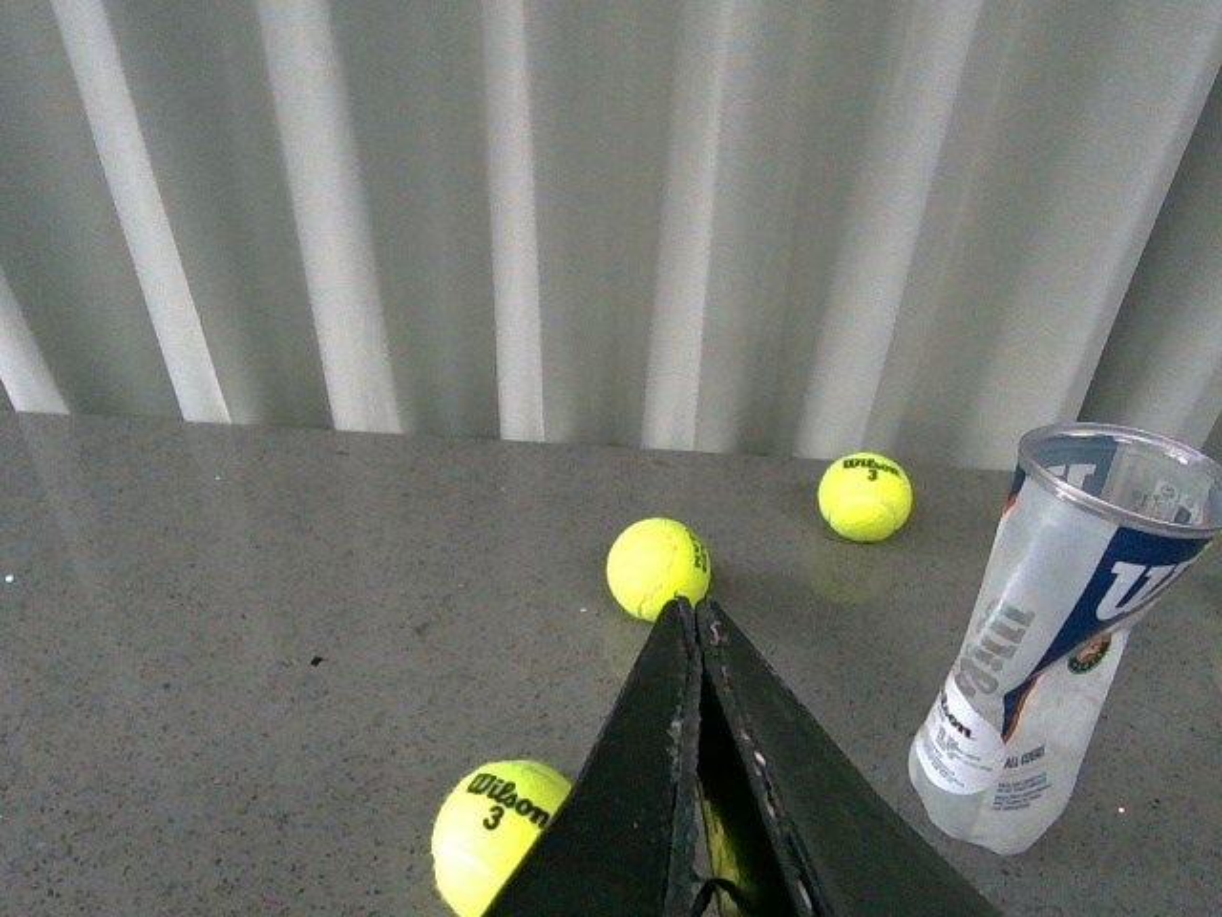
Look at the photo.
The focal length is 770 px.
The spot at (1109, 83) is 12.9 inches above the work surface.
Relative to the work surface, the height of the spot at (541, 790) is 2.5 inches.
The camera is 13.5 inches above the work surface.
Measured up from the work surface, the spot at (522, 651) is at 0.0 inches.
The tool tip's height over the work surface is 10.8 inches.
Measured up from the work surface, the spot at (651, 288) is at 6.0 inches.
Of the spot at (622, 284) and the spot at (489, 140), the spot at (489, 140) is higher.
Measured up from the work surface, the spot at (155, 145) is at 9.7 inches.
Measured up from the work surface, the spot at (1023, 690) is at 4.4 inches.
